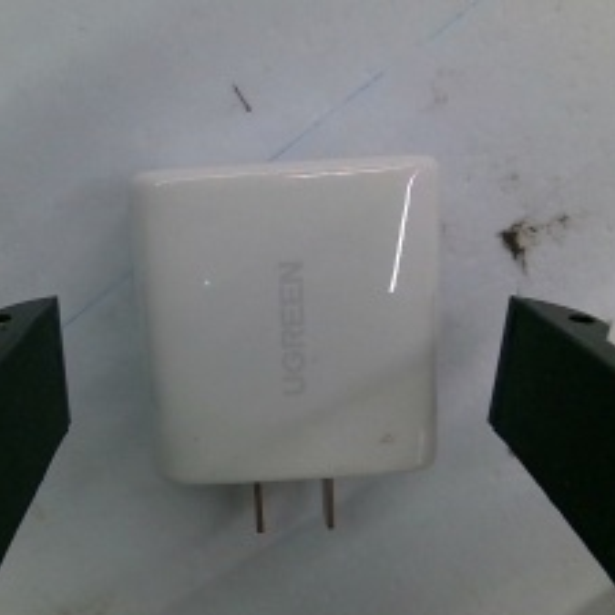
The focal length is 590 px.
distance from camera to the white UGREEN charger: 8.5 centimetres
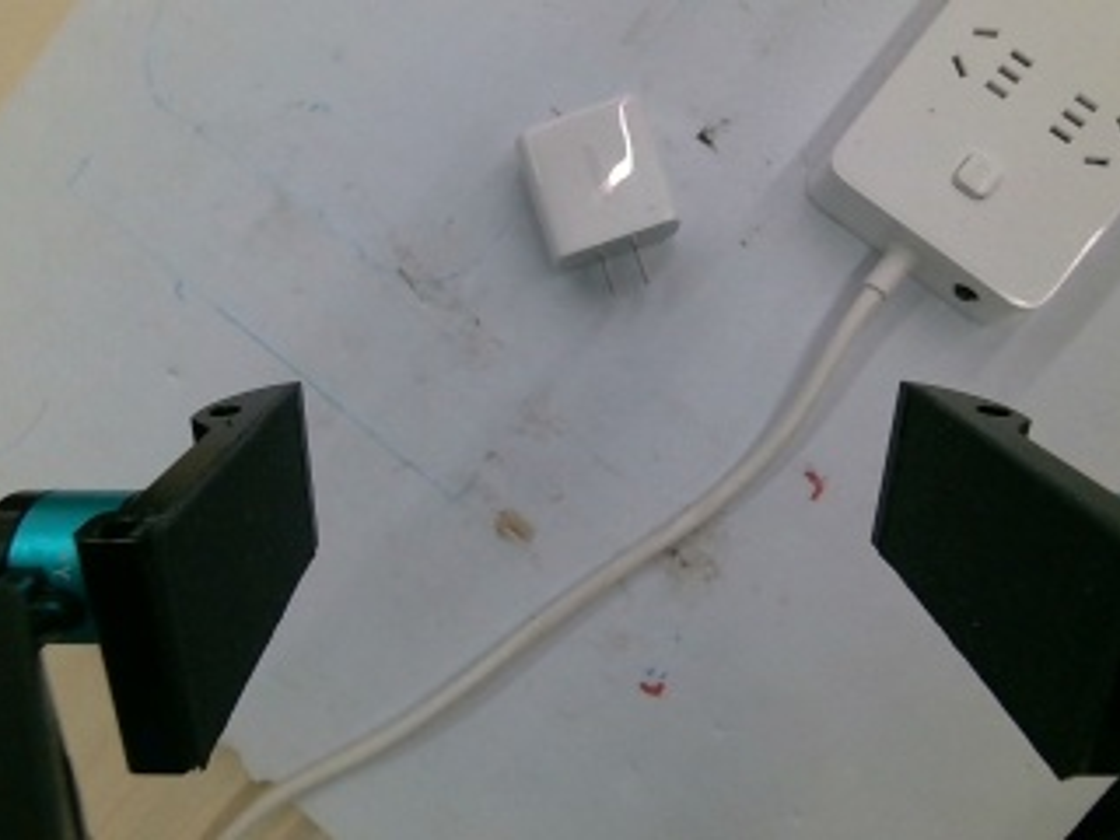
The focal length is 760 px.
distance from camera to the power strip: 24.6 centimetres
